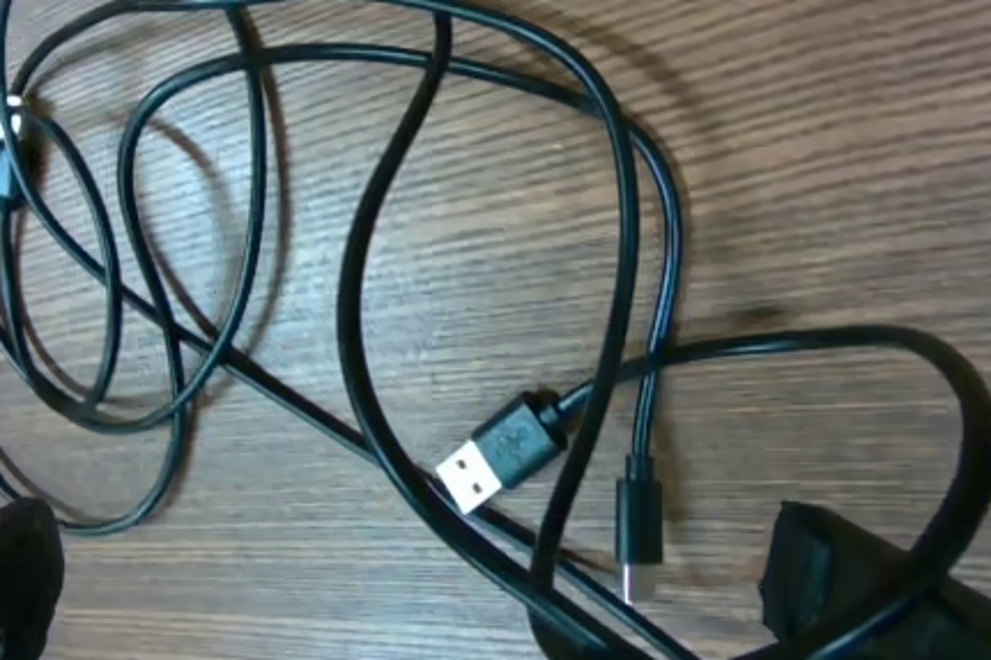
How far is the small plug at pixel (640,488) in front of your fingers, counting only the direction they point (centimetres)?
4.3 cm.
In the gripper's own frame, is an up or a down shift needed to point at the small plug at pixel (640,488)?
You'd move down.
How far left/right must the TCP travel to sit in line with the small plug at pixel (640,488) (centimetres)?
Around 4.2 cm to the right.
